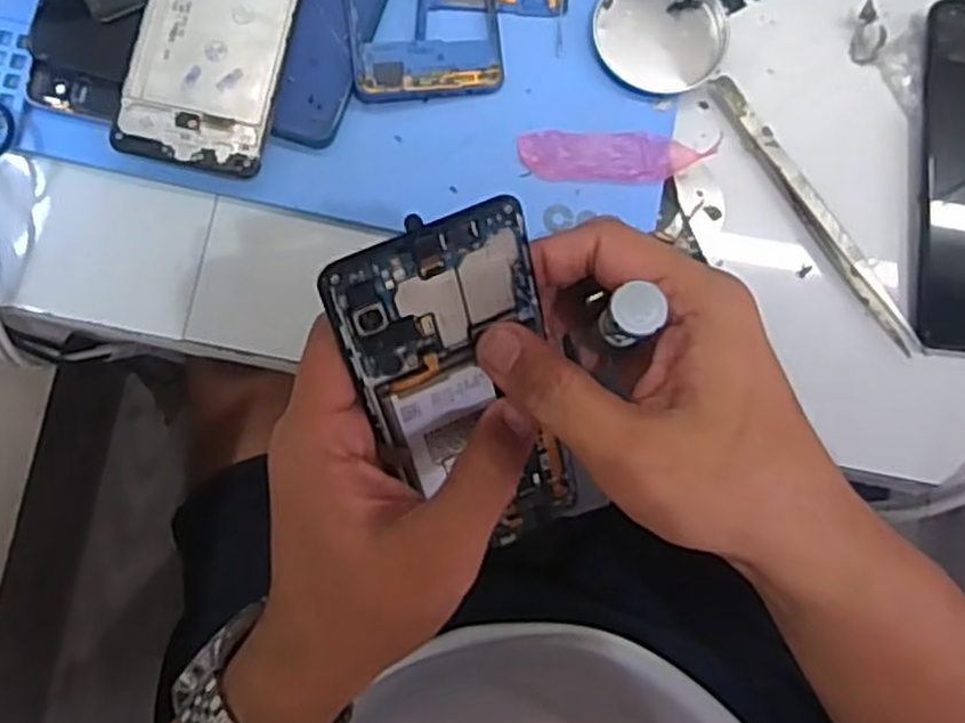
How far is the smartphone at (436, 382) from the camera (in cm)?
30.7
